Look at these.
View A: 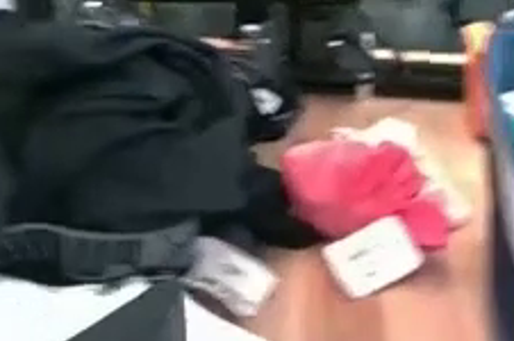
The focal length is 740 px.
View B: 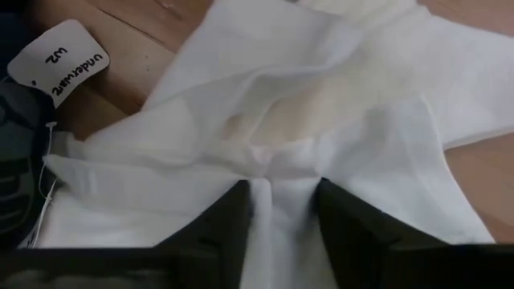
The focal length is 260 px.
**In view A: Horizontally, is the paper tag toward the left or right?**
Right

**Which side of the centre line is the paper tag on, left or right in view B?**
Left

